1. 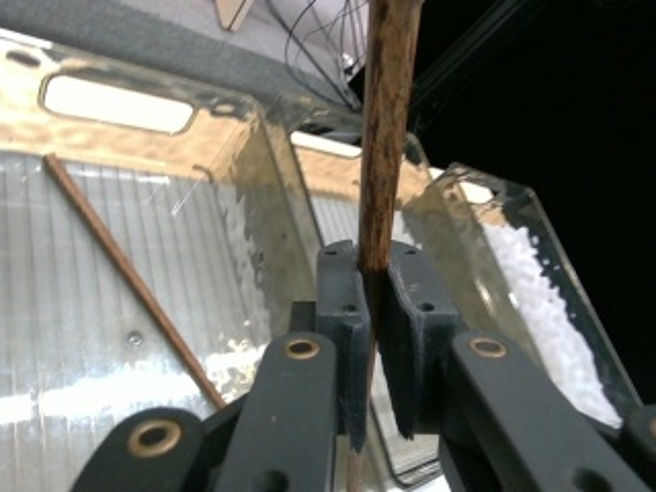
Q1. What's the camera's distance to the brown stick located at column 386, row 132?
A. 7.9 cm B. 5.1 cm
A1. A

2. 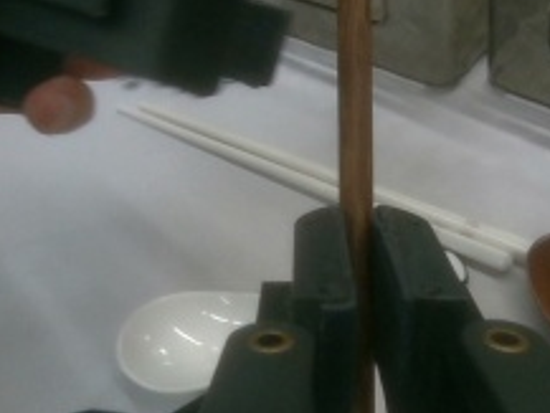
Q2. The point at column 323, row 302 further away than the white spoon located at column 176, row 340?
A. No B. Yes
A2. A

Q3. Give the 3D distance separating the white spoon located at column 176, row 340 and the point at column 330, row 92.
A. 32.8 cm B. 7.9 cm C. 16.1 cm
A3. C

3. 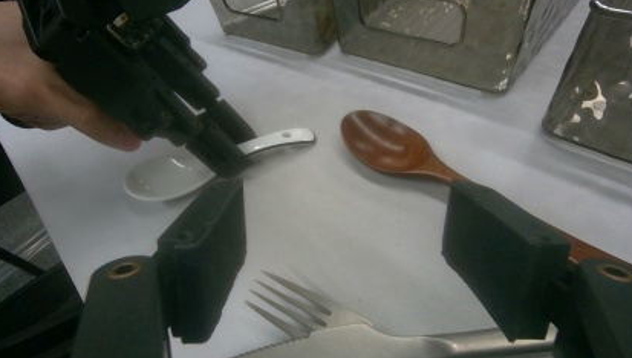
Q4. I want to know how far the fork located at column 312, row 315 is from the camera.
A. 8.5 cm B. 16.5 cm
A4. B

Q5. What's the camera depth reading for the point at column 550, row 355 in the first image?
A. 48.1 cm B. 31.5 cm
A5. A

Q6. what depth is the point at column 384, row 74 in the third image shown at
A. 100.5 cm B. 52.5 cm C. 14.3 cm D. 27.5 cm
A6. D

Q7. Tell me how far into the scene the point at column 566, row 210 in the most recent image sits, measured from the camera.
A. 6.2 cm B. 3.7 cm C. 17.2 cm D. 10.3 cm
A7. C

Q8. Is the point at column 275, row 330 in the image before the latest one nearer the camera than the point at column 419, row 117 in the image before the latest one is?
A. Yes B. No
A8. A

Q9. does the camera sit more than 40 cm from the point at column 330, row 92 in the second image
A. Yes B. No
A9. B

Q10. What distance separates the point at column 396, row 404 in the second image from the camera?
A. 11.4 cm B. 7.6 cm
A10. B

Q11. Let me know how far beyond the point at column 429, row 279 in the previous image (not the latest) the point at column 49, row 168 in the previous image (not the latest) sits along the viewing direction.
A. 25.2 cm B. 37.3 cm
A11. A

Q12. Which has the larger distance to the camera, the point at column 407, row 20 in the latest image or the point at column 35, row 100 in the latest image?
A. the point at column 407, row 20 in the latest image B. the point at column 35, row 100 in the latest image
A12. A

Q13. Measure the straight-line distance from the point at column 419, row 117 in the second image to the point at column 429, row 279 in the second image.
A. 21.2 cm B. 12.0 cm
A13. A

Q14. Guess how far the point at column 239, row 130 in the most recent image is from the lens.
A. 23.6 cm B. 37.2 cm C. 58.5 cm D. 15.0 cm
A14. A

